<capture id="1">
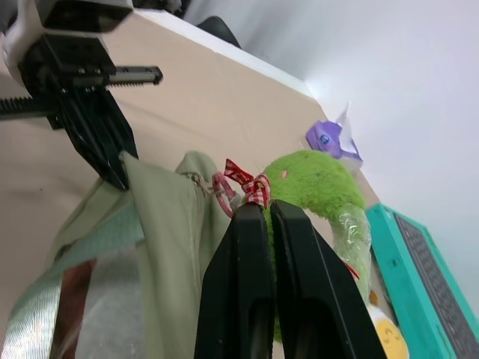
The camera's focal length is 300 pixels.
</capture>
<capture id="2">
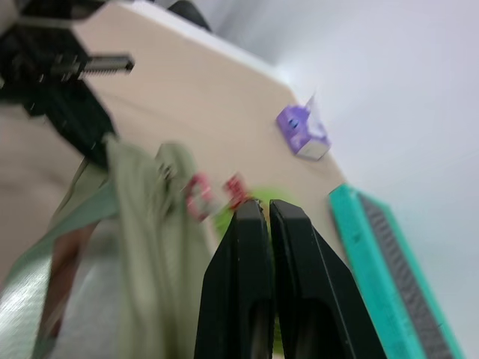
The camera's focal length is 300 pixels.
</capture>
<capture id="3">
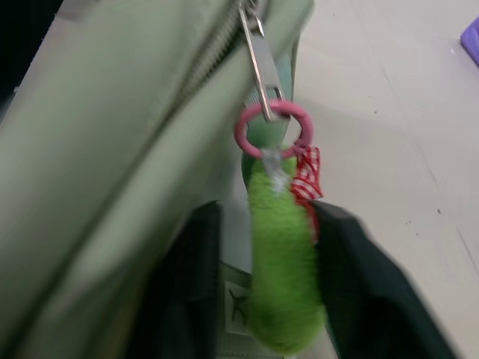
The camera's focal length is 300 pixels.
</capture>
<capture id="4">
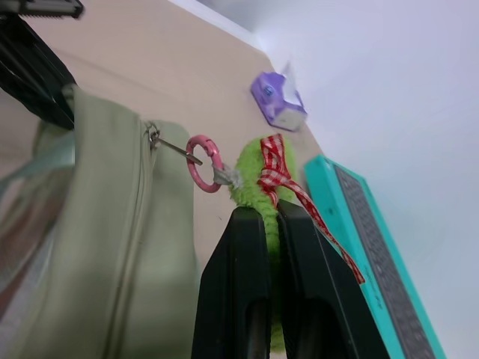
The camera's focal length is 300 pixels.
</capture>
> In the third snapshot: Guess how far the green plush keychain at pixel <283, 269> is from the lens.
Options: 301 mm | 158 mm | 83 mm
83 mm
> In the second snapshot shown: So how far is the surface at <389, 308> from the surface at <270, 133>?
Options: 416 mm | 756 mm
416 mm
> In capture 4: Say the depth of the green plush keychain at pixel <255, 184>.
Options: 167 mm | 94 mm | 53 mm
94 mm
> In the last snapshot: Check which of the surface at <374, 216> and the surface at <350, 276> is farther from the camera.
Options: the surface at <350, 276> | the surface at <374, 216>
the surface at <374, 216>
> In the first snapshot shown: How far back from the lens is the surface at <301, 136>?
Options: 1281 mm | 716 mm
716 mm
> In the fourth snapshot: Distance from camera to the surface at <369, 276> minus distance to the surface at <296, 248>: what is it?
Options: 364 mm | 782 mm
364 mm
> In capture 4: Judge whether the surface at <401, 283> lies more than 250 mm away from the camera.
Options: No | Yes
Yes
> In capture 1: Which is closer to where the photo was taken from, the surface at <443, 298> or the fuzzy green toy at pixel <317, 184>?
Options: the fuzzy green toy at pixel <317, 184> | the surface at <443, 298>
the fuzzy green toy at pixel <317, 184>
